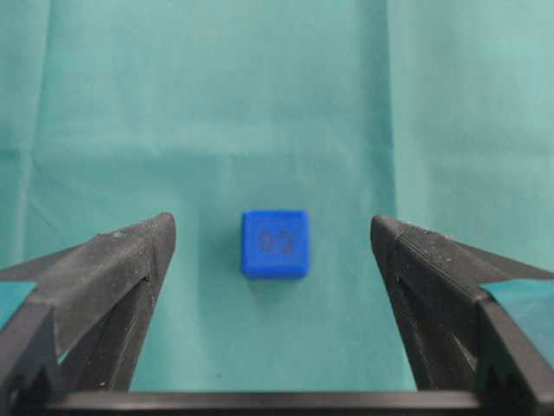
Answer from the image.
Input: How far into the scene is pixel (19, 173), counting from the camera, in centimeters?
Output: 37
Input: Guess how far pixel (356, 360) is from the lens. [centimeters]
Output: 35
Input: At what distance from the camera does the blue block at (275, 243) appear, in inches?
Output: 13
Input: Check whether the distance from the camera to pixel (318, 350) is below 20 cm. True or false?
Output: False
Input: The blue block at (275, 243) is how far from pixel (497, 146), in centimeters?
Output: 17
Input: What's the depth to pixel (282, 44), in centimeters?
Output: 39
